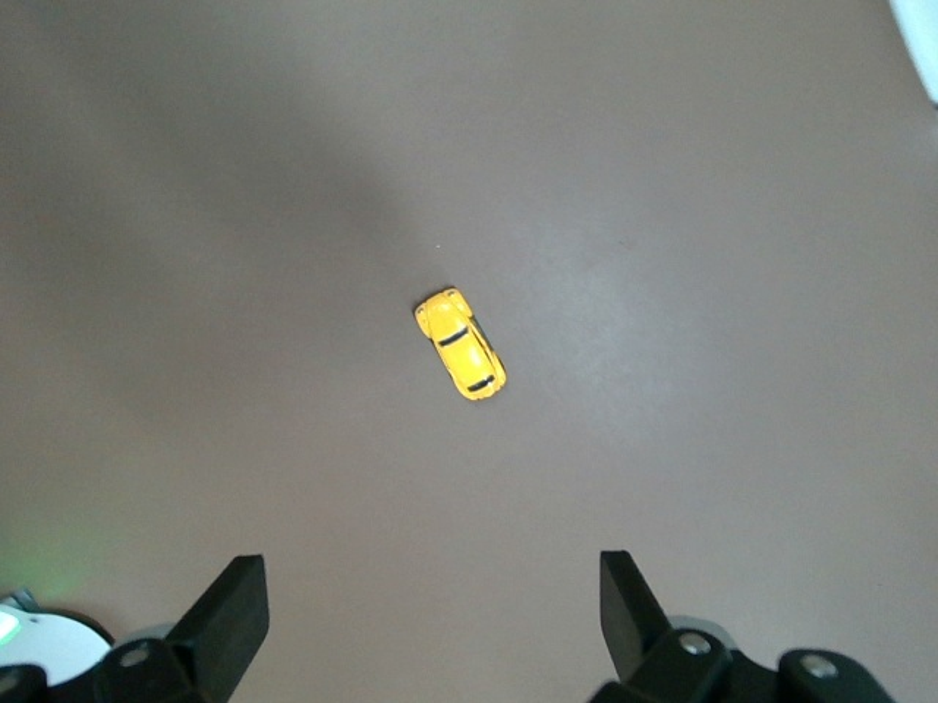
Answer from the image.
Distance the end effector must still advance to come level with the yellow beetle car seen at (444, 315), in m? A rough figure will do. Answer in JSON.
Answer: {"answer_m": 0.33}
